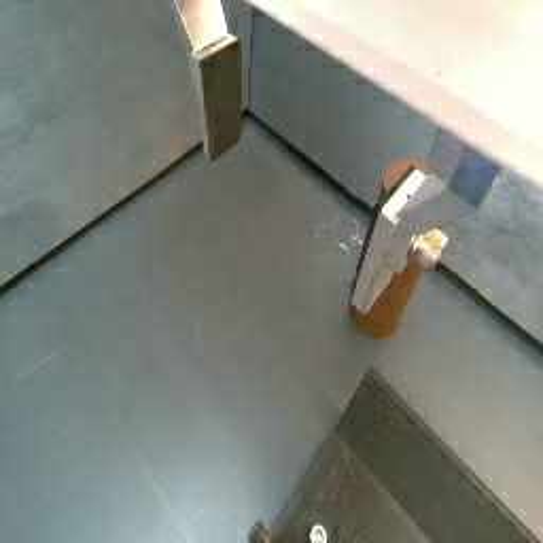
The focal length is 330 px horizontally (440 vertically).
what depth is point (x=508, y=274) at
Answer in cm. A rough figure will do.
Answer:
26 cm
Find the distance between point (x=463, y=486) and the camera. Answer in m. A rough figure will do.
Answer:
0.18 m
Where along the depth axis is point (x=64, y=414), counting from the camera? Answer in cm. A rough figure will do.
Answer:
23 cm
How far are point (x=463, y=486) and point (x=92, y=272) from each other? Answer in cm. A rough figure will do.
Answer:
30 cm
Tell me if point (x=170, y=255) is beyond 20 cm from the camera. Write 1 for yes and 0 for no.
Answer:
1
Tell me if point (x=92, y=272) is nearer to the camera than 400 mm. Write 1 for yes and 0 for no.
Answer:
1
